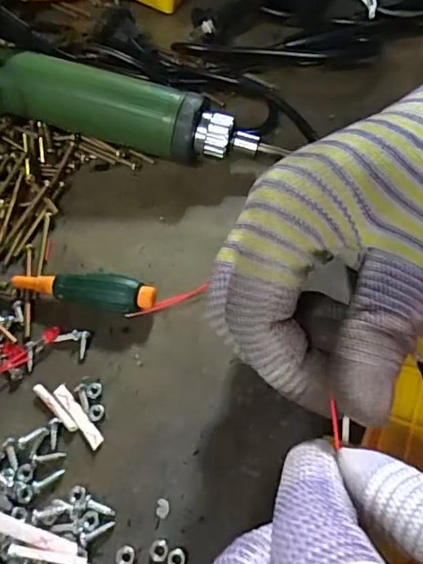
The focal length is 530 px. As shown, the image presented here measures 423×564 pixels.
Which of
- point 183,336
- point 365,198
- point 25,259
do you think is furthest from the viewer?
point 25,259

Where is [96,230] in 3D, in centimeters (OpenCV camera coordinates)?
(-6.7, -3.0, 30.3)

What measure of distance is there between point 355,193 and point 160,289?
0.136m

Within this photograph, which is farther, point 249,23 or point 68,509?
point 249,23

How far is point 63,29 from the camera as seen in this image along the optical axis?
1.312 ft

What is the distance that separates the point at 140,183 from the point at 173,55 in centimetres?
11.5

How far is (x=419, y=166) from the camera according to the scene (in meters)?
0.166

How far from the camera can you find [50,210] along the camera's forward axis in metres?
0.302

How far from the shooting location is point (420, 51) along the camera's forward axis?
1.186ft

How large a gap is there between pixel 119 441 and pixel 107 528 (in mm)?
35

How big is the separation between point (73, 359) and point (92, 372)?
0.012m

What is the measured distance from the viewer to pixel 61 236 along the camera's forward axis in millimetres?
299

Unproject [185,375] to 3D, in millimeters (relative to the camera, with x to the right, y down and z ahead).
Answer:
(-12, 43, 250)

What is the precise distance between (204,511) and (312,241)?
0.403ft

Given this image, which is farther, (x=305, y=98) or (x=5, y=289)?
(x=305, y=98)

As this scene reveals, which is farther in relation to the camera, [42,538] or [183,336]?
[183,336]

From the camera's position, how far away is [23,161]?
1.044ft

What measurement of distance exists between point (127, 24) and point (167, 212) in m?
0.152

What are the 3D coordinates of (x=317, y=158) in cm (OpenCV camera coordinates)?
(3.4, -4.0, 17.0)

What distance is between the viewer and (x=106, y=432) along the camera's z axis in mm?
239

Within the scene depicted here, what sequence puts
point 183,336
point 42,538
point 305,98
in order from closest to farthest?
point 42,538 < point 183,336 < point 305,98

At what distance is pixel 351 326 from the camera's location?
0.172 metres

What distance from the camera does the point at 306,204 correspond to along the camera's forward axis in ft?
0.543
